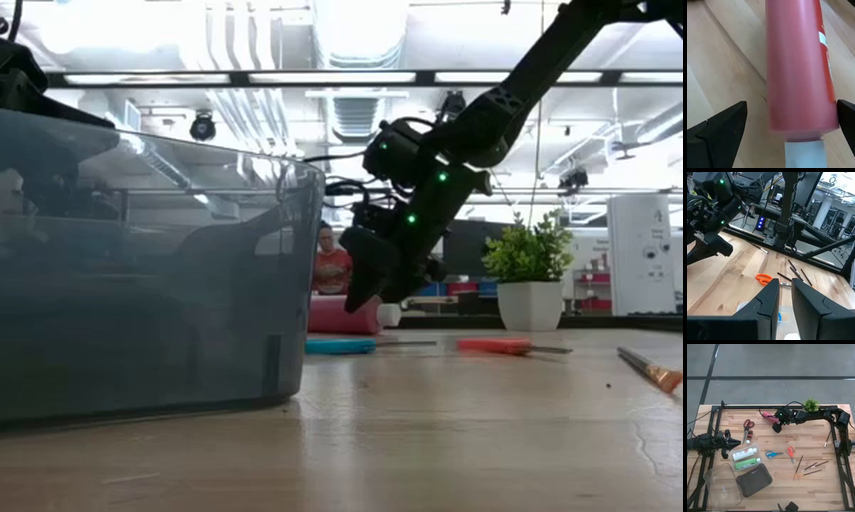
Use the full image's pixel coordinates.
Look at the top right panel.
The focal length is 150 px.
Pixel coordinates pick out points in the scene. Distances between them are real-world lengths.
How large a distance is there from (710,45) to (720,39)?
12mm

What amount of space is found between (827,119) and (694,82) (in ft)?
0.425

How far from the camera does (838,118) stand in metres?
0.100

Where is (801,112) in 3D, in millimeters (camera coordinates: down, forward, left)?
(17, 90, -19)

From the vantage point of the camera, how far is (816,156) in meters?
0.097

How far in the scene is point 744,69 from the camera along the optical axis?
0.507 feet

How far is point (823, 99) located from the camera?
93 millimetres

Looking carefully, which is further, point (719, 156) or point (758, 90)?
point (758, 90)

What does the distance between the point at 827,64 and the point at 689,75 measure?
0.133m

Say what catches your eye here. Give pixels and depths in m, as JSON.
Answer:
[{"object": "red paint tube", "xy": [799, 65], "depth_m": 0.098}]

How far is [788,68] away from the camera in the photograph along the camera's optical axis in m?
0.099

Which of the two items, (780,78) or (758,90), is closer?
(780,78)

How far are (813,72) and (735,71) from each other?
86mm

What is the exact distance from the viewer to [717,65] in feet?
0.520

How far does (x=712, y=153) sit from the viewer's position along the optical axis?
6.4 centimetres

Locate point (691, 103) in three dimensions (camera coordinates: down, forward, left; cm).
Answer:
(1.8, 14.8, 7.5)

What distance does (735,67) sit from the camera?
0.512ft

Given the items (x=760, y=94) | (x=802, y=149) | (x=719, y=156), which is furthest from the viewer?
(x=760, y=94)
